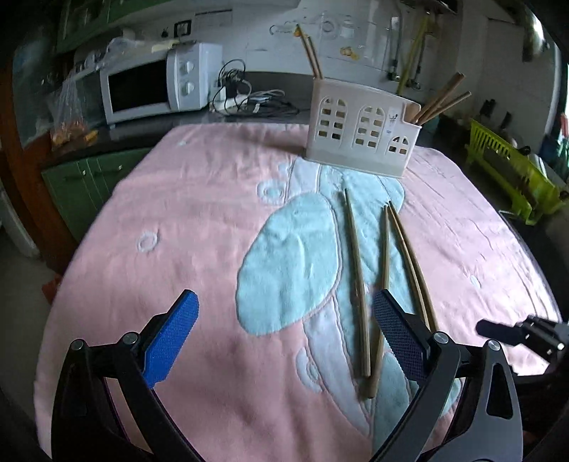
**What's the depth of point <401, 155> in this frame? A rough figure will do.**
That's 332 mm.

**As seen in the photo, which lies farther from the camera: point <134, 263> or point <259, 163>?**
Point <259, 163>, I'd say.

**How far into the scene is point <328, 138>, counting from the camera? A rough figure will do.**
333 mm from the camera.

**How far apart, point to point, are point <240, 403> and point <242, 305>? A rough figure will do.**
81 mm

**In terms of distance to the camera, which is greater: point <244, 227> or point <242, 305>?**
Point <244, 227> sits farther back.

